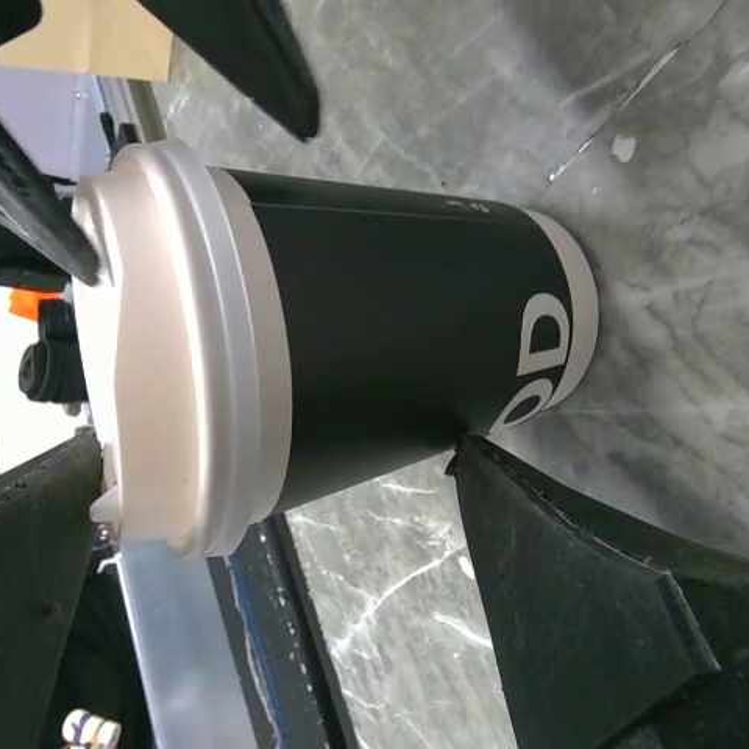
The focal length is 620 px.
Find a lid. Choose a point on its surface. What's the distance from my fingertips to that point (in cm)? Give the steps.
Where the fingertips would meet: at (281, 447), depth ≈ 14.9 cm
Lid: at (178, 320), depth ≈ 10.4 cm
Forward = object depth - fingertip depth = 10.4 - 14.9 = -4.5 cm
Right of the fingertips ≈ -1.6 cm
Down from the fingertips ≈ -2.7 cm
Total distance = √(forward² + right² + down²) = √((-4.5)² + (-1.6)² + (-2.7)²) = 5.5 cm
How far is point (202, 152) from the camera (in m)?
0.39
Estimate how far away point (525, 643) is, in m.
0.10
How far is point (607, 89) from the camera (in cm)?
15.0
